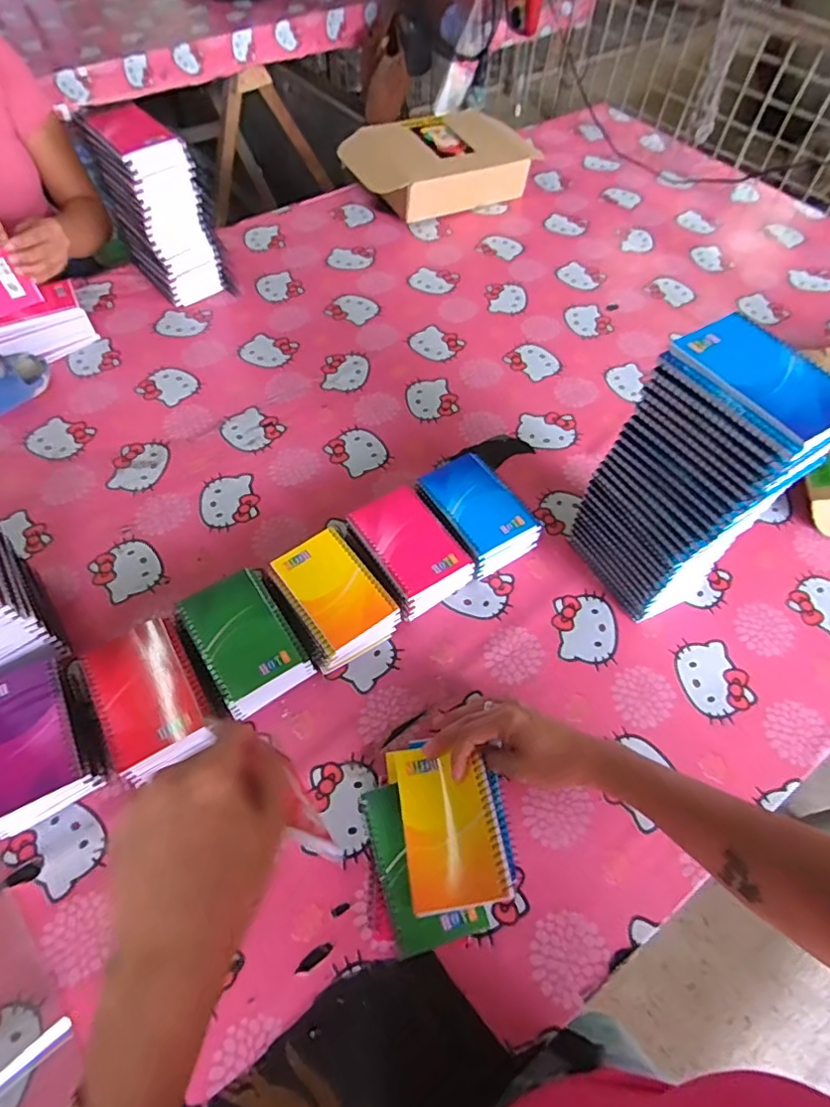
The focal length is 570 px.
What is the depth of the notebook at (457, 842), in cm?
50.9
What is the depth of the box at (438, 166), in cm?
109.6
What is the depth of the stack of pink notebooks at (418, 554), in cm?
66.3
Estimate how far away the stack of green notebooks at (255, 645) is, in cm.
60.4
